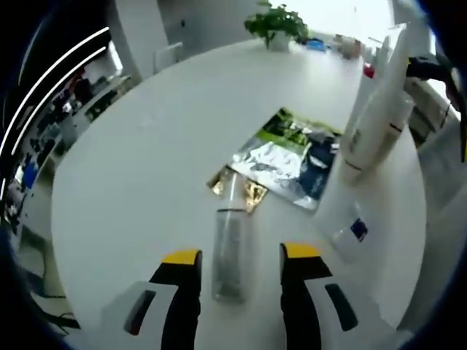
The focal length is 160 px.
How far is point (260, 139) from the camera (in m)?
0.22
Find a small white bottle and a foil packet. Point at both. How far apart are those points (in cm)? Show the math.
Small white bottle: pixel (232, 243), depth ≈ 11.6 cm
Foil packet: pixel (289, 156), depth ≈ 19.2 cm
Gap in the image plane ≈ 10.7 cm
Depth gap = 19.2 - 11.6 = 7.6 cm
Straight-line distance = sqrt(gap in the image plane^2 + depth gap^2) = sqrt(10.7^2 + 7.6^2) = 13.1 cm
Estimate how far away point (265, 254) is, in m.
0.13
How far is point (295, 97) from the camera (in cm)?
28.5
